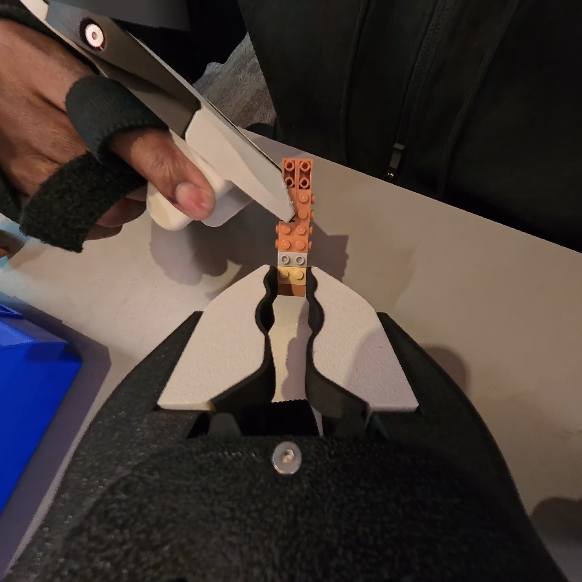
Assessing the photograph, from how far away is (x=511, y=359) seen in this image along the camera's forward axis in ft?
0.530

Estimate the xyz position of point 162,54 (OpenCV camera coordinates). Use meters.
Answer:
(-0.129, -0.236, 0.244)

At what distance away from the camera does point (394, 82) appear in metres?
0.174

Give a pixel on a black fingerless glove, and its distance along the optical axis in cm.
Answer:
[79,193], 10.2 cm

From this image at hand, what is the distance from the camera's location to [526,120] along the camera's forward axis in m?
0.143

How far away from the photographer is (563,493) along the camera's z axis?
13.9cm

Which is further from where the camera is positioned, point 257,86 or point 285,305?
point 257,86

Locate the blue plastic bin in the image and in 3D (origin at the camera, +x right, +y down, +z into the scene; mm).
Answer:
(28, 393), at (-201, 79, 187)

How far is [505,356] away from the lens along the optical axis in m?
0.162

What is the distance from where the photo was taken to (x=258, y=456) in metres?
0.049

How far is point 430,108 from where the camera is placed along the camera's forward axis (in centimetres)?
16.7

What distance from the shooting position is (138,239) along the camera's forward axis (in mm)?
253

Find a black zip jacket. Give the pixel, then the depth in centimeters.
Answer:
[409, 94], 16.8 centimeters

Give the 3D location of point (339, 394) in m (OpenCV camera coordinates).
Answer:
(0.013, 0.028, 0.065)

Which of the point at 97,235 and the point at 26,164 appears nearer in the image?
the point at 26,164

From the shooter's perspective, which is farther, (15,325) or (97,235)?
(15,325)

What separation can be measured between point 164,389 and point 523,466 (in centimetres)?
20.5

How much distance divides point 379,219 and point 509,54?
10.9 cm

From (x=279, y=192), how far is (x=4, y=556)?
34.0 cm

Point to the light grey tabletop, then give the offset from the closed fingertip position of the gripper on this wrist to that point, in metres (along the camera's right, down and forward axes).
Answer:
[441, 283], offset (0.113, 0.006, 0.041)

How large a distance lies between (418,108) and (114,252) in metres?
0.298
